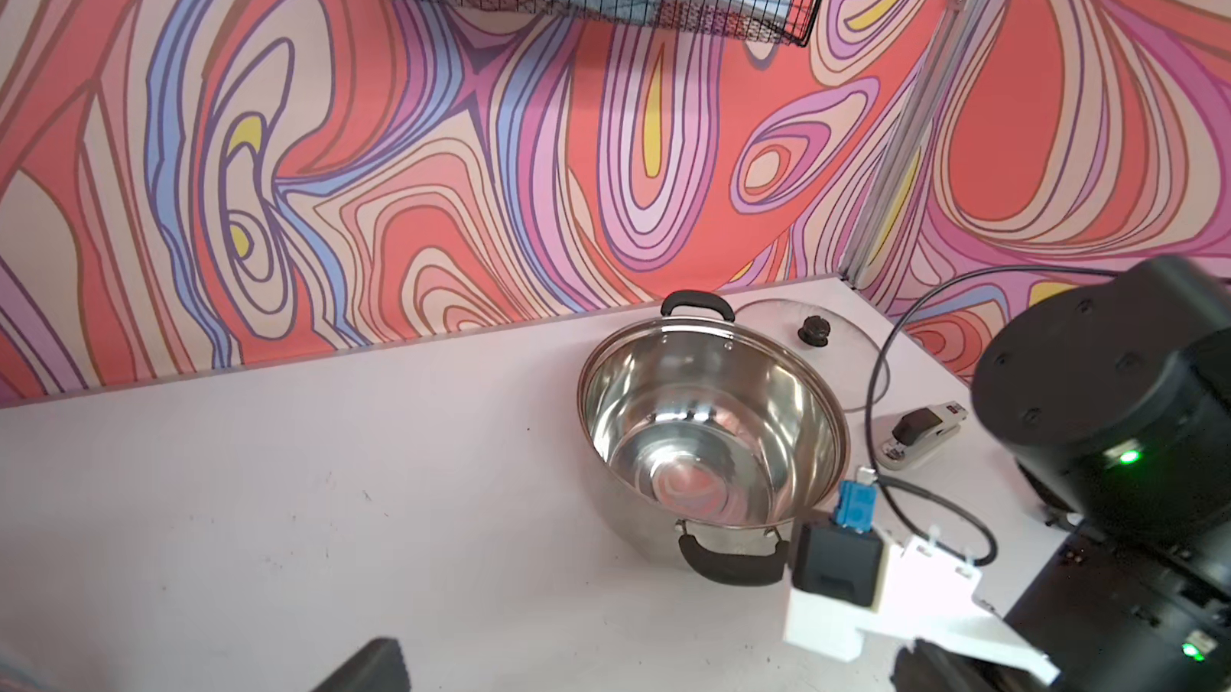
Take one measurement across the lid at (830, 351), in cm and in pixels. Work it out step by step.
Physical span ~ 21.3 cm
Endpoints: (766, 299), (868, 382)
Span in pixels = sqrt((868 - 766)**2 + (382 - 299)**2) = 132 px
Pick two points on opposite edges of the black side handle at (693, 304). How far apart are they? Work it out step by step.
Physical span ~ 8.2 cm
Endpoints: (663, 301), (732, 308)
Span in pixels = sqrt((732 - 663)**2 + (308 - 301)**2) = 69 px
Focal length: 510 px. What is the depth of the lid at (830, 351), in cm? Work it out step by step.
Distance = focal length * physical span / span in pixels = 510 * 21.3 / 132 = 82.3 cm
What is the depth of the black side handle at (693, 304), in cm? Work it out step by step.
Distance = focal length * physical span / span in pixels = 510 * 8.2 / 69 = 60.6 cm
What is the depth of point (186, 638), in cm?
38.9
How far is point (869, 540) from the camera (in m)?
0.189
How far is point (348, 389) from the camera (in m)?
0.589
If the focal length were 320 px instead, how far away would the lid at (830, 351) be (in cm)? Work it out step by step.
Distance = focal length * physical span / span in pixels = 320 * 21.3 / 132 = 51.6 cm
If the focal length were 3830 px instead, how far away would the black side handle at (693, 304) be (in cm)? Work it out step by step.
Distance = focal length * physical span / span in pixels = 3830 * 8.2 / 69 = 455.2 cm
